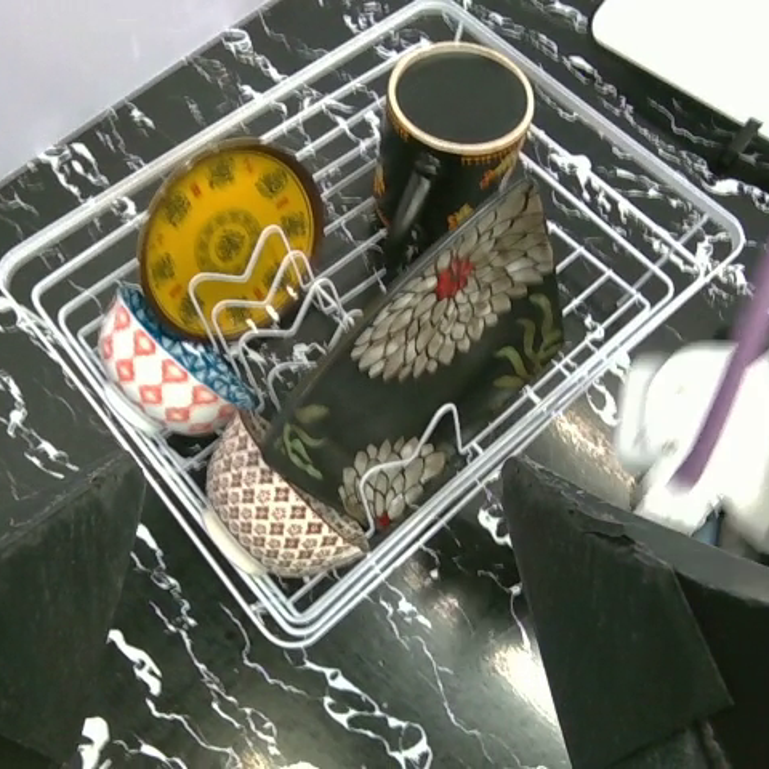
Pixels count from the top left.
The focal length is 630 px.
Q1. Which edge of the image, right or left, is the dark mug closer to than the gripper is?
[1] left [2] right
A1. [2]

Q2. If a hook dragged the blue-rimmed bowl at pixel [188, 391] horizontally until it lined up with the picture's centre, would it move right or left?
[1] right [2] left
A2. [1]

